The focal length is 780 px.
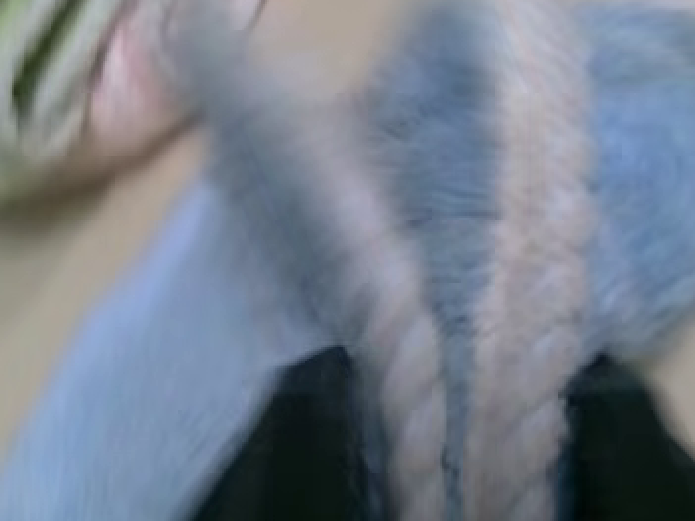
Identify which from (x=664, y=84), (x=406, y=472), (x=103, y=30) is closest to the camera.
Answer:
(x=406, y=472)

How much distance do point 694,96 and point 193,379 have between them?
0.267 feet

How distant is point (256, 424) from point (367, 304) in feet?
0.062

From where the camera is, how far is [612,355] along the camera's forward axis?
8.3cm

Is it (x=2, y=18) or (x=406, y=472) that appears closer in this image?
(x=406, y=472)

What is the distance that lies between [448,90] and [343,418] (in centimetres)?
5.1

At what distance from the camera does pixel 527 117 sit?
93mm

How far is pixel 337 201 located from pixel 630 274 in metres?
0.036

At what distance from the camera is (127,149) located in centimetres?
28.1

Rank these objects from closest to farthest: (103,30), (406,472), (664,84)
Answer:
1. (406,472)
2. (664,84)
3. (103,30)

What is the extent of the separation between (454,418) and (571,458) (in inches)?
0.45

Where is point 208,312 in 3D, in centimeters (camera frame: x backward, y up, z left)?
(-12.4, -0.8, 2.2)

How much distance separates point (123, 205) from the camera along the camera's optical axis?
0.306m

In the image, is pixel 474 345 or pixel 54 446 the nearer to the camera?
pixel 474 345

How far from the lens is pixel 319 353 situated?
0.255 ft

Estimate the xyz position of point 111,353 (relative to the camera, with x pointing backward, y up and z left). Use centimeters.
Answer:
(-12.8, -1.5, 3.8)

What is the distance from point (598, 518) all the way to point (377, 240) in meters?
0.038

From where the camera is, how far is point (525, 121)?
9.2 centimetres

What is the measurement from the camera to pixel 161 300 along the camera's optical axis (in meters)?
0.129

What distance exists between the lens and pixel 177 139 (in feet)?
1.010

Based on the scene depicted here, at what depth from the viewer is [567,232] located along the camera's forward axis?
0.084 m

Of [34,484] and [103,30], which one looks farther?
[103,30]

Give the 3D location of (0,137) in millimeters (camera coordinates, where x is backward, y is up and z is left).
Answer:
(-269, 41, 117)
